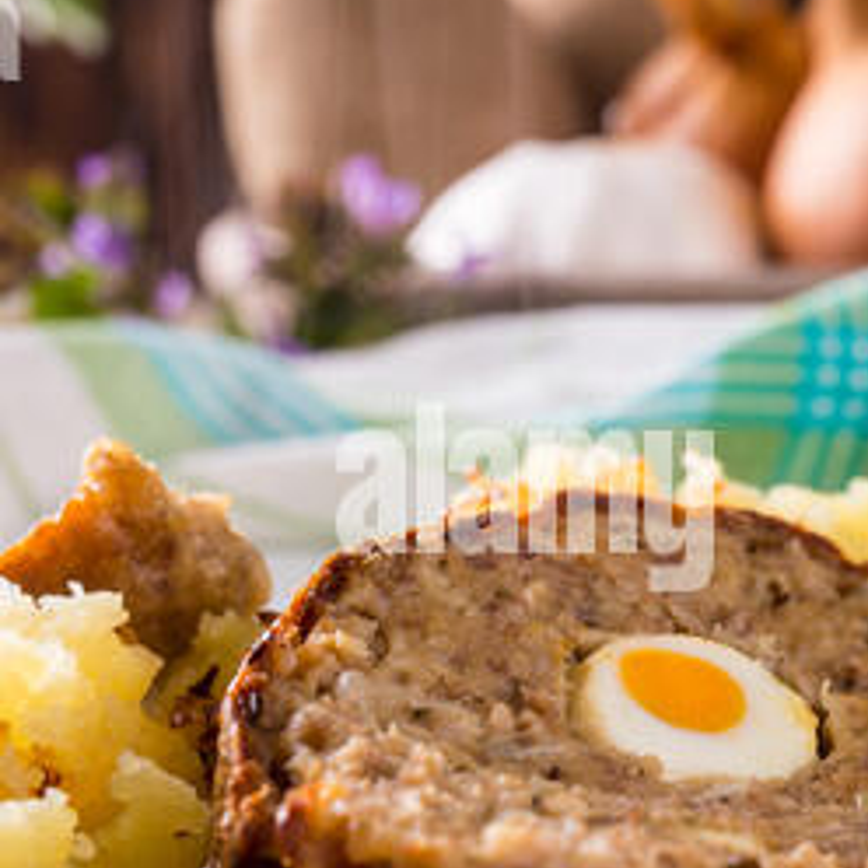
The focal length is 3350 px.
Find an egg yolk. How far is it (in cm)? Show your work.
Pixel: (684, 691)
Edge pixels: (621, 663), (743, 715)
Span in the image = sqrt((743 - 621)^2 + (715 - 663)^2) = 133 px
Physical span ≈ 1.5 cm
Distance = focal length * physical span / span in the image = 3350 * 1.5 / 133 = 37.8 cm
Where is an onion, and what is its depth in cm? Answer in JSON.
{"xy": [708, 57], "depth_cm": 76.9}
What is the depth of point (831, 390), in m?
0.527
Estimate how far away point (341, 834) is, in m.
0.337
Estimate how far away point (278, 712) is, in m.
0.355
